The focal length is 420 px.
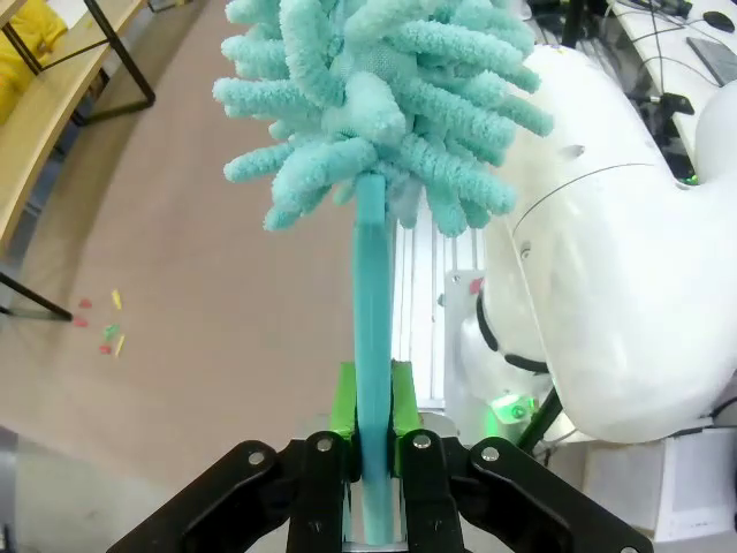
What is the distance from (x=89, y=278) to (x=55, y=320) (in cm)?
8.1

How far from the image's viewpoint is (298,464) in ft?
0.334

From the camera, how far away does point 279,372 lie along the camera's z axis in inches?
16.37

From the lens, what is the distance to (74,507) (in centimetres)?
40.5

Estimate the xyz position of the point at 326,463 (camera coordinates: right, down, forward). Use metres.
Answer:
(-0.011, 0.045, 0.098)

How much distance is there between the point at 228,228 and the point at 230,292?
0.084 metres

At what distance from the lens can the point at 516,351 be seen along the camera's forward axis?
0.339 metres

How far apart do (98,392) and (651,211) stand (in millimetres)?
556

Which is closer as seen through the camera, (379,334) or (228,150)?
(379,334)

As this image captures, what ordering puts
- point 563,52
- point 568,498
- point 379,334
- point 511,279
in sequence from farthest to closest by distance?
point 511,279
point 563,52
point 379,334
point 568,498

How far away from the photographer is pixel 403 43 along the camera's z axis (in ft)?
0.281

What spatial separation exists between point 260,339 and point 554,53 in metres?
0.376

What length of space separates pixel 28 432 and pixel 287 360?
1.319 feet

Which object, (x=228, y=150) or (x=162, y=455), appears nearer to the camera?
(x=162, y=455)

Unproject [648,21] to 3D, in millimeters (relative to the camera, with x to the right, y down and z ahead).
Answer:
(625, -587, 649)

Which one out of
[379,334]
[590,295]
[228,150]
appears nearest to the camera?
[379,334]

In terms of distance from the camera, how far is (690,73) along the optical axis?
0.581m

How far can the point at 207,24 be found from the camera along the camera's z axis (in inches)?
26.79

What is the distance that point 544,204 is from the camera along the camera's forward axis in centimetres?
21.3

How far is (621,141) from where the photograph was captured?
18.3 cm

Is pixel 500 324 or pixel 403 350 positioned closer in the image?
pixel 500 324

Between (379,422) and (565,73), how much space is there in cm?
22.7

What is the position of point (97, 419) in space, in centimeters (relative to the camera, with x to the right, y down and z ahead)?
(-32.8, 16.4, 40.9)
